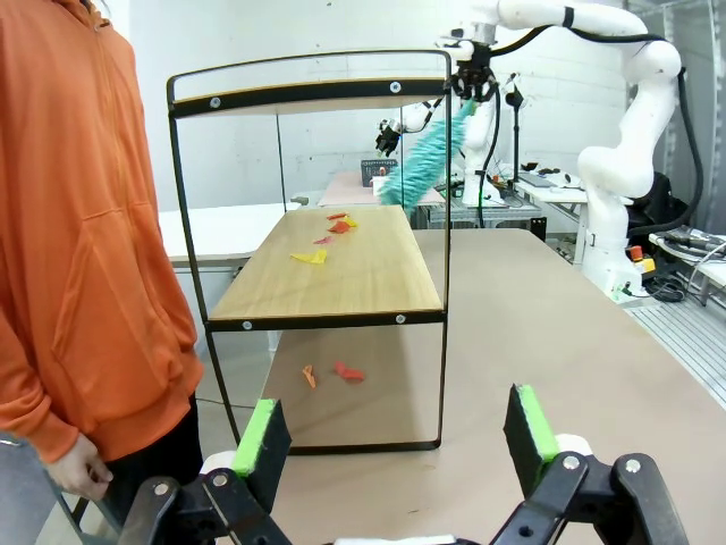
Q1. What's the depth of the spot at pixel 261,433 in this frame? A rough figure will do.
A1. ~5 inches

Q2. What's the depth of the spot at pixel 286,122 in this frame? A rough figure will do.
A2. ~125 inches

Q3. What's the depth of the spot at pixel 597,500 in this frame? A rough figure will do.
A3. ~3 inches

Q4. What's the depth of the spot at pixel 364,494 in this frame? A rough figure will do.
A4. ~14 inches

